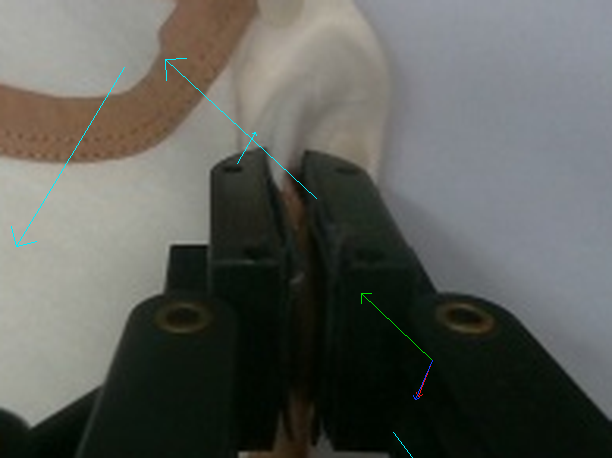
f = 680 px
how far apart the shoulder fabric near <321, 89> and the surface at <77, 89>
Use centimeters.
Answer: 4.7
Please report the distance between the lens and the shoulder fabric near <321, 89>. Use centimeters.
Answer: 10.2
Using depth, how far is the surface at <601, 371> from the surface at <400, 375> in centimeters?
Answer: 4.6
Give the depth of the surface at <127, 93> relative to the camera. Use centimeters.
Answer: 11.4
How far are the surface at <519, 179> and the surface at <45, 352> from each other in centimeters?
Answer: 8.2
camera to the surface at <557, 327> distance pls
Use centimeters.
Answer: 11.1
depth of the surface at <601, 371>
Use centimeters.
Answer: 10.9
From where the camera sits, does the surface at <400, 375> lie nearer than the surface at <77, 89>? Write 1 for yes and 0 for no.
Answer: 1
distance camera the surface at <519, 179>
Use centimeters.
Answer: 11.9
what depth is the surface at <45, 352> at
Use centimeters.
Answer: 10.2
